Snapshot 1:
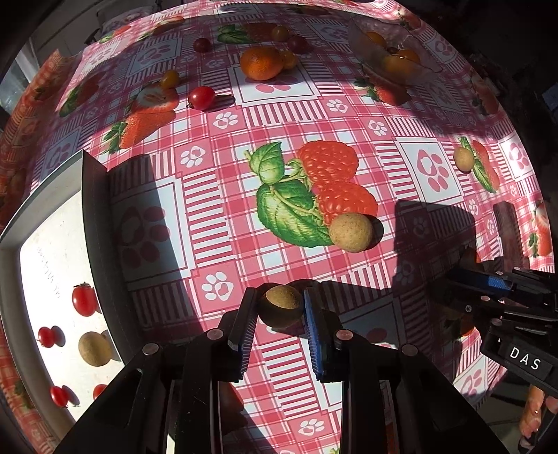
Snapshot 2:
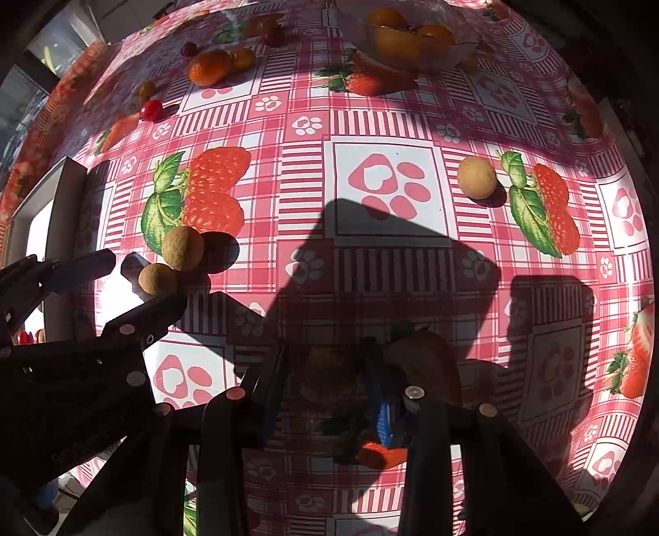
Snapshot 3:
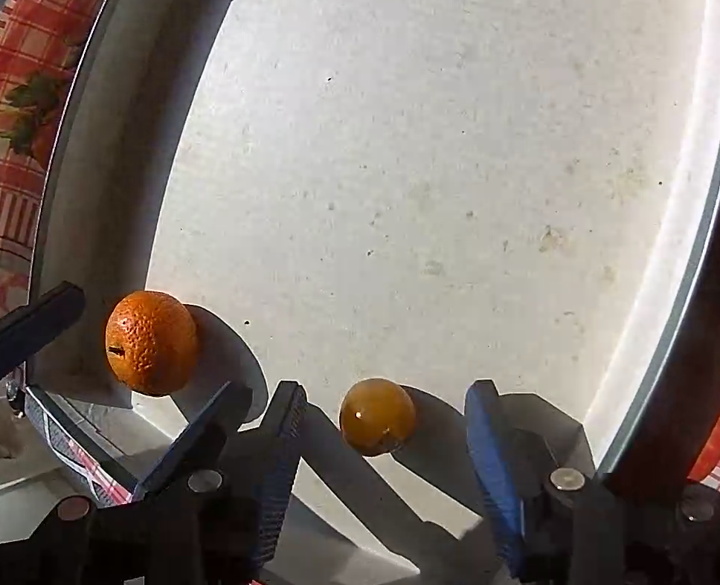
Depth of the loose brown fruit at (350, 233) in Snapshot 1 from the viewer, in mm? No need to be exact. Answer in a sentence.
From where the picture was taken, the loose brown fruit at (350, 233) in Snapshot 1 is about 116 millimetres away.
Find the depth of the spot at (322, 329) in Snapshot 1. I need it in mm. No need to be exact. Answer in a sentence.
Judging by eye, the spot at (322, 329) in Snapshot 1 is 82 millimetres from the camera.
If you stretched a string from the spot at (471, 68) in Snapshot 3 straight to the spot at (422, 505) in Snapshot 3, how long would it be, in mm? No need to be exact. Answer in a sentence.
Going straight from the spot at (471, 68) in Snapshot 3 to the spot at (422, 505) in Snapshot 3 covers 140 millimetres.
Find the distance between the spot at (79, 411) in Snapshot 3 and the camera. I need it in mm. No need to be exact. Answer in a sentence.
The camera's distance to the spot at (79, 411) in Snapshot 3 comes out to 168 millimetres.
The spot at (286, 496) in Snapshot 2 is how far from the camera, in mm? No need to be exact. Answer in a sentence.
The camera is separated from the spot at (286, 496) in Snapshot 2 by 116 millimetres.
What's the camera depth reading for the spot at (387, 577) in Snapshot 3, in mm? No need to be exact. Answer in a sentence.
From where the picture was taken, the spot at (387, 577) in Snapshot 3 is about 138 millimetres away.
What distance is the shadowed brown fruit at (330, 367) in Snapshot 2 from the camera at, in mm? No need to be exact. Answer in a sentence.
Seen from the camera, the shadowed brown fruit at (330, 367) in Snapshot 2 lies at a depth of 114 millimetres.
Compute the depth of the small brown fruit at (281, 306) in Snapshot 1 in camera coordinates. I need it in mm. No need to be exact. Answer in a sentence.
The distance between the lens and the small brown fruit at (281, 306) in Snapshot 1 is 106 millimetres.
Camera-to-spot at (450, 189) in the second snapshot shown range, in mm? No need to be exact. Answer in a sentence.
Along the camera's viewing axis, the spot at (450, 189) in the second snapshot shown is 132 millimetres out.
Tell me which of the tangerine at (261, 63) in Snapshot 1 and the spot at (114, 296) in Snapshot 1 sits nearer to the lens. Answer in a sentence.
Of the tangerine at (261, 63) in Snapshot 1 and the spot at (114, 296) in Snapshot 1, the lower depth value goes to the spot at (114, 296) in Snapshot 1.
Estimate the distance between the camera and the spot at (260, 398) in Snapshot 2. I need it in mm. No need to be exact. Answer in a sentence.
From where the picture was taken, the spot at (260, 398) in Snapshot 2 is about 75 millimetres away.
